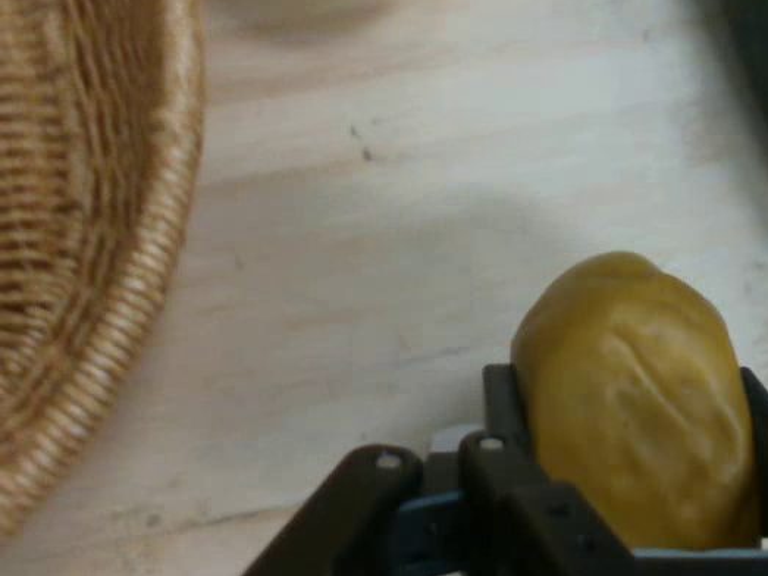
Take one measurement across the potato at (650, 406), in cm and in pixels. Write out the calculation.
Real span ≈ 3.9 cm
Edges: (532, 436), (741, 384)
Span in the image = √((741 - 532)² + (436 - 384)²) = 215 px
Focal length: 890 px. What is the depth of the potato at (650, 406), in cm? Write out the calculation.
Depth = focal length × real span / span in the image = 890 × 3.9 / 215 = 16.1 cm
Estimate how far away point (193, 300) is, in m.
0.257
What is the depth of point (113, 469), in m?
0.246
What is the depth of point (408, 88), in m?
0.274
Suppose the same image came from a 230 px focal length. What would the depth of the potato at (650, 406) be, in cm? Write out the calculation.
Depth = focal length × real span / span in the image = 230 × 3.9 / 215 = 4.2 cm
